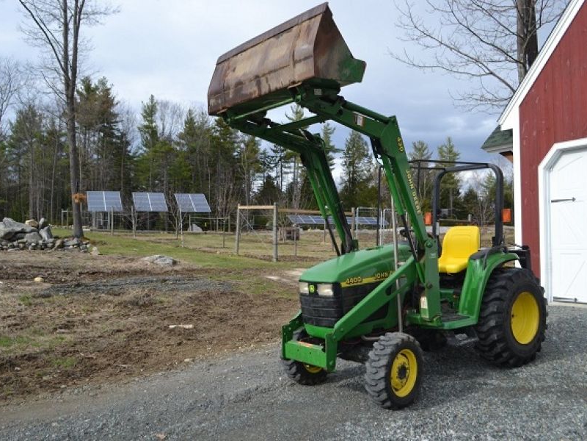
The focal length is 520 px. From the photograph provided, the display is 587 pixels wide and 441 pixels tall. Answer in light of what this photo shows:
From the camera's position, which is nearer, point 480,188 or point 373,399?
point 373,399

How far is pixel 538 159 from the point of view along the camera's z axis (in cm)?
959

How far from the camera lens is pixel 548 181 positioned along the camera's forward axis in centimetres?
949

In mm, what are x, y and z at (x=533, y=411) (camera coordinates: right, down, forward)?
(1911, 1524, 4151)

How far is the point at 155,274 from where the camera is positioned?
1371cm

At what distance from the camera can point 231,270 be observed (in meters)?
15.1

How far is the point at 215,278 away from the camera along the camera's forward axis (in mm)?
13451

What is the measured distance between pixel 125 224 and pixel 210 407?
48.4 m

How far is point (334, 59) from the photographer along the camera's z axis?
13.5 feet

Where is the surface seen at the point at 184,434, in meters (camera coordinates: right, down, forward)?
(-0.81, 1.60, 3.93)

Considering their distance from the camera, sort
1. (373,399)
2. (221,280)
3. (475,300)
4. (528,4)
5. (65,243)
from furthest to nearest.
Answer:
(65,243) → (528,4) → (221,280) → (475,300) → (373,399)

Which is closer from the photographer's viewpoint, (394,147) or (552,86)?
(394,147)

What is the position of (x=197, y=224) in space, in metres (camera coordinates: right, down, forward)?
(-8.85, 0.37, 48.29)

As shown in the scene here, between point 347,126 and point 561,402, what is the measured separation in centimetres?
294

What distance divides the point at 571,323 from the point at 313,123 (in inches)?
215

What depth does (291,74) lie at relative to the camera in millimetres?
4118

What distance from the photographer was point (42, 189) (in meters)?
55.5

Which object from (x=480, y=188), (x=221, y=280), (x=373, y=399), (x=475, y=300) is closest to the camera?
(x=373, y=399)

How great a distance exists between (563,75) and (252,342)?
278 inches

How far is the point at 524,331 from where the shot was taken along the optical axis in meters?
5.71

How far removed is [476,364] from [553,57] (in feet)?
21.0

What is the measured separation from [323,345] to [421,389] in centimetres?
95
